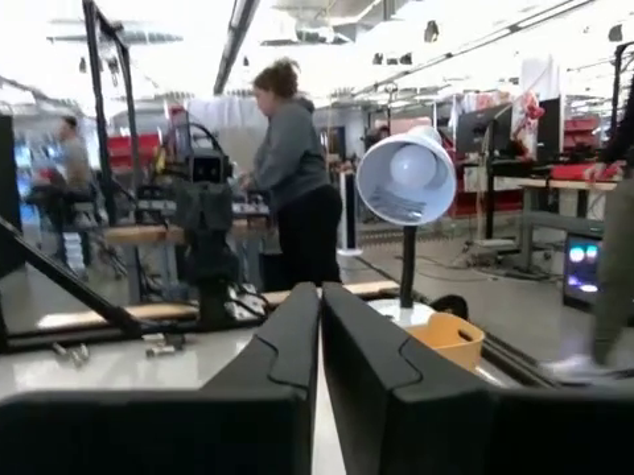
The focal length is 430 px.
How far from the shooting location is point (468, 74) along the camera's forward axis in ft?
16.74

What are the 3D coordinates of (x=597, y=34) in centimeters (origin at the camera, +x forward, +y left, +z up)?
(448.6, -276.2, 200.6)

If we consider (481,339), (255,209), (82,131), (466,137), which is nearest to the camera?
(481,339)

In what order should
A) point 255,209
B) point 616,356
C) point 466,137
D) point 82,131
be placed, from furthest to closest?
point 466,137, point 82,131, point 616,356, point 255,209

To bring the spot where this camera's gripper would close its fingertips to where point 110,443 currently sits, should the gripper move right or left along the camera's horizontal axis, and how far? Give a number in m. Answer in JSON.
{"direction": "left", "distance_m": 0.017}

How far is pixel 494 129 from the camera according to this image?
4424 mm

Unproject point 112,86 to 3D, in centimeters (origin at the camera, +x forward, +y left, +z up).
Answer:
(316.4, 157.4, 116.8)

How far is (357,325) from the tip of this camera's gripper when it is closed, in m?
0.03

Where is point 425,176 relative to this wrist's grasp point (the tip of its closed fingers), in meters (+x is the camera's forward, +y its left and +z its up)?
(0.534, -0.157, 0.108)

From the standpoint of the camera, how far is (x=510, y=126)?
4.34 meters

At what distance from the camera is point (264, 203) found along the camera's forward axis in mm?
628

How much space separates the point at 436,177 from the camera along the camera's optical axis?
636 mm

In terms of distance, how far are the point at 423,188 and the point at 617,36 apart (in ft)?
16.31

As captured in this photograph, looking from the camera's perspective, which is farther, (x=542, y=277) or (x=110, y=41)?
(x=542, y=277)

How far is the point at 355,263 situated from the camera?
160.76 inches

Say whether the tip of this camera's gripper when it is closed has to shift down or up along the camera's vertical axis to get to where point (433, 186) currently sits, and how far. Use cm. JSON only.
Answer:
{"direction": "up", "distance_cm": 9.2}

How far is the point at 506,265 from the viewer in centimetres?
396.7

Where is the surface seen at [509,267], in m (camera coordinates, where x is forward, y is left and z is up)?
(3.924, -1.673, -0.261)

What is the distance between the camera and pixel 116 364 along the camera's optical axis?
0.62m

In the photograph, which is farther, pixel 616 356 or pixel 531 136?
pixel 531 136

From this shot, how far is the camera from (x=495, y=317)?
296.8 cm

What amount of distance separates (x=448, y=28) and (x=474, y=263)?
2679 mm

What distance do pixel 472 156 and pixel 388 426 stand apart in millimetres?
5006

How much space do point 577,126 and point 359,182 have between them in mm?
4414

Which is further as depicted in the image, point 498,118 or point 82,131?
point 498,118

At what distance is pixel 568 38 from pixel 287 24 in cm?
293.0

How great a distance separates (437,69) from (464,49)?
0.33 meters
